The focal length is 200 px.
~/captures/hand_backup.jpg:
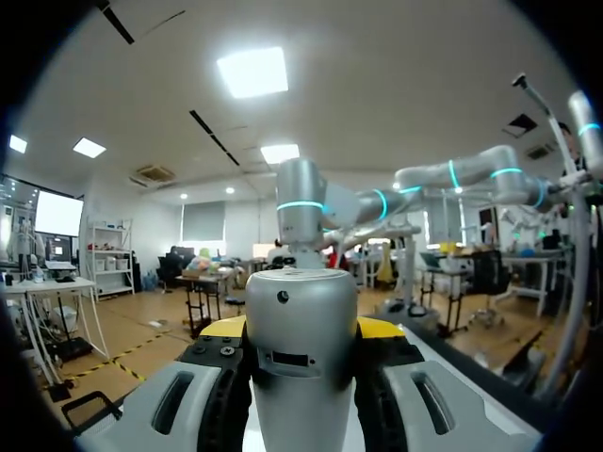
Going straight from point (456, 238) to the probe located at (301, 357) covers 528cm.
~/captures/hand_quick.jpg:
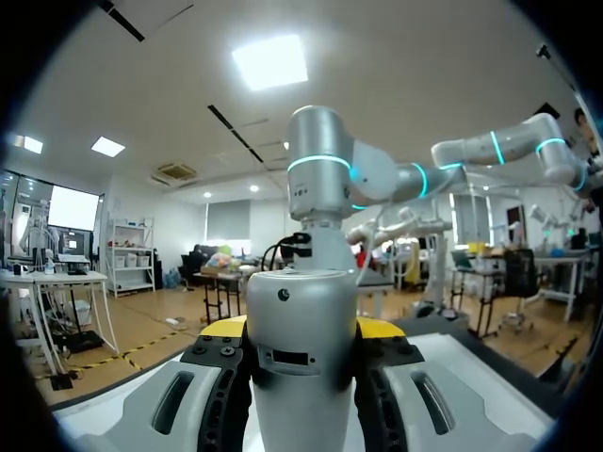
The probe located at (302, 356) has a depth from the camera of 7cm.
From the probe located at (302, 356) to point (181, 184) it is 523cm.
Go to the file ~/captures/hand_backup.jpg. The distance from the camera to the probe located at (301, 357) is 7cm.
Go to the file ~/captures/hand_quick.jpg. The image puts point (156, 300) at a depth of 280cm.
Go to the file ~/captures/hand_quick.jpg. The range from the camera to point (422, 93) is 155cm.
